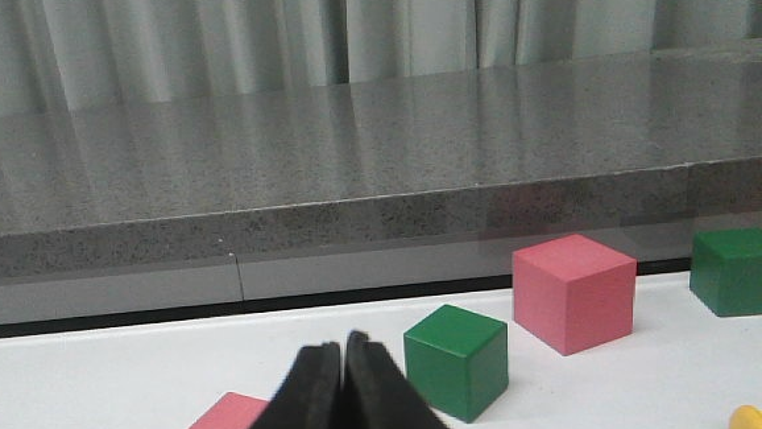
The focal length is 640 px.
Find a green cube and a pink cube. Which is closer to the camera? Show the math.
Green cube: at (455, 347), depth ≈ 39.8 cm
Pink cube: at (572, 281), depth ≈ 44.3 cm
Comparison: 39.8 < 44.3
Closer: green cube
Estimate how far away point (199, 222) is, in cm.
53.6
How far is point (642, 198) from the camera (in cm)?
52.9
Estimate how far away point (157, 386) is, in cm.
48.4
